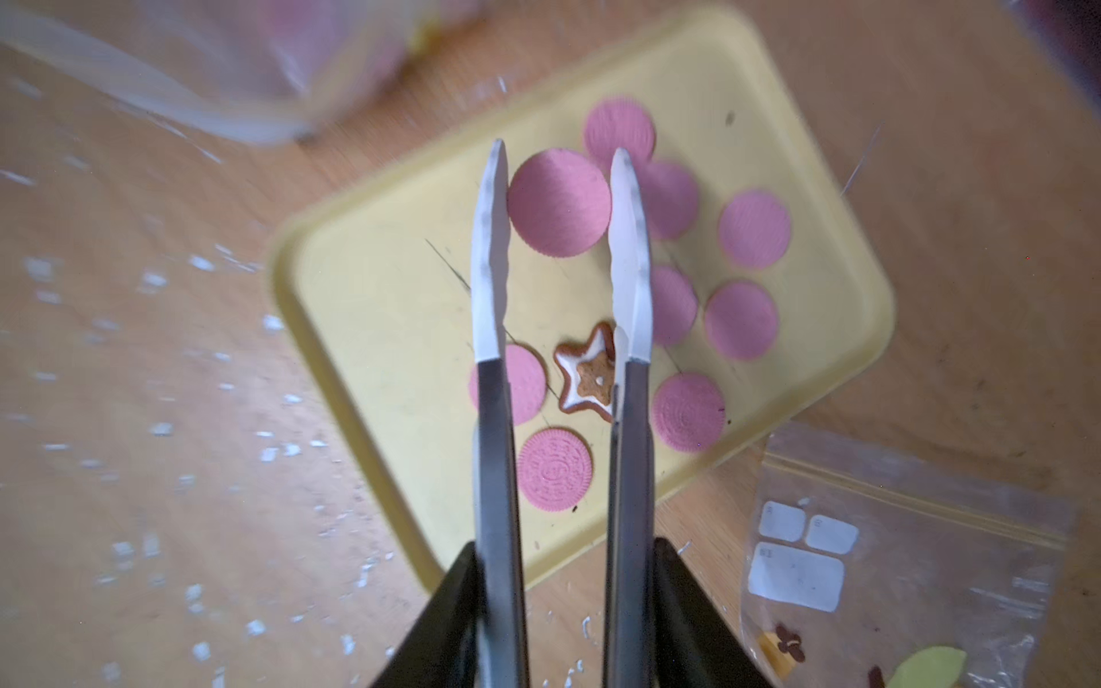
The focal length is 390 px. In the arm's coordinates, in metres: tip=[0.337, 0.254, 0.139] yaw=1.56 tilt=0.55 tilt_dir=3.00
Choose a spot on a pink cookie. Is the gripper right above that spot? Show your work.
Pink cookie: pixel (578, 216)
Spot straight below the gripper: (542, 456)
Error right in the image ≈ 0.008 m
Error up in the image ≈ 0.090 m
Image right, in the arm's axes = (cos(yaw), sin(yaw)) = (cos(1.56), sin(1.56)) = (0.011, 1.000)
Image up, in the arm's axes = (-sin(yaw), cos(yaw)) = (-1.000, 0.011)
Move = error right × image right + error up × image up = 0.008 × (0.011, 1.000) + 0.090 × (-1.000, 0.011) = (-0.090, 0.009) m
New position = tip + move = (0.337, 0.254) + (-0.090, 0.009) = (0.247, 0.263) m
Distance to move = √((-0.090)² + 0.009²) = 0.090 m
Lined up (within 0.02 m)? 0.090 ≥ 0.02, so no
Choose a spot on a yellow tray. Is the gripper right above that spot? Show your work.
Yellow tray: pixel (373, 259)
Spot straight below the gripper: (542, 456)
Error right in the image ≈ -0.096 m
Error up in the image ≈ 0.102 m
Image right, in the arm's axes = (cos(yaw), sin(yaw)) = (cos(1.56), sin(1.56)) = (0.011, 1.000)
Image up, in the arm's axes = (-sin(yaw), cos(yaw)) = (-1.000, 0.011)
Move = error right × image right + error up × image up = -0.096 × (0.011, 1.000) + 0.102 × (-1.000, 0.011) = (-0.103, -0.095) m
New position = tip + move = (0.337, 0.254) + (-0.103, -0.095) = (0.234, 0.159) m
Distance to move = √((-0.103)² + (-0.095)²) = 0.140 m
Lined up (within 0.02 m)? 0.140 ≥ 0.02, so no
